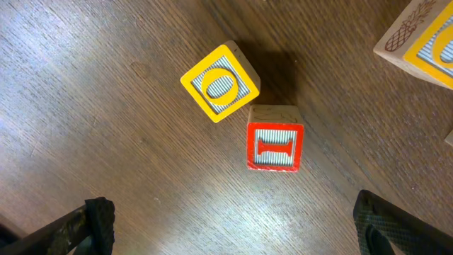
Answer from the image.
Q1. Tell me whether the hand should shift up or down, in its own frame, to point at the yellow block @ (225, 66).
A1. Up.

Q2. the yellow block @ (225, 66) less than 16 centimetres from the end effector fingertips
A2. Yep.

